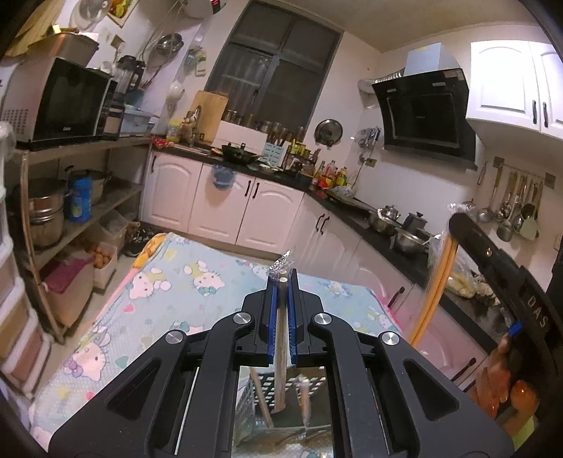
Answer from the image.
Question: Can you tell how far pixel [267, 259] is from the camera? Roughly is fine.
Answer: 1.9 m.

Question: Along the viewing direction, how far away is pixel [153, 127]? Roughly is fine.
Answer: 1.4 m.

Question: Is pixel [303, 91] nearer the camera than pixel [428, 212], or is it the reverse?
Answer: Pixel [428, 212].

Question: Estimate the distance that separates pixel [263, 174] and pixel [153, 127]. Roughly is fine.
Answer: 1.0 m.

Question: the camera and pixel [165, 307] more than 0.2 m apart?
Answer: Yes.

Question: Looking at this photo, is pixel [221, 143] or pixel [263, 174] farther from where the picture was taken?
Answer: Pixel [221, 143].

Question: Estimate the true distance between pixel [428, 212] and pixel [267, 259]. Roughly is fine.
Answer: 1.3 m.

